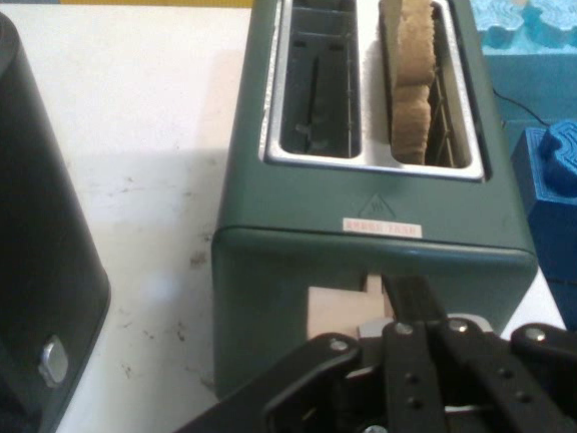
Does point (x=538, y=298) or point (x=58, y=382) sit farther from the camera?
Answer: Looks like point (x=538, y=298).
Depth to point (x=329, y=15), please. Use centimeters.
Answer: Around 34.7 cm.
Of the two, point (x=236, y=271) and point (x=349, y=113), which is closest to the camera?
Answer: The closer one is point (x=236, y=271).
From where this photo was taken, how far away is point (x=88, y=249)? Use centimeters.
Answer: The depth is 33.9 cm.
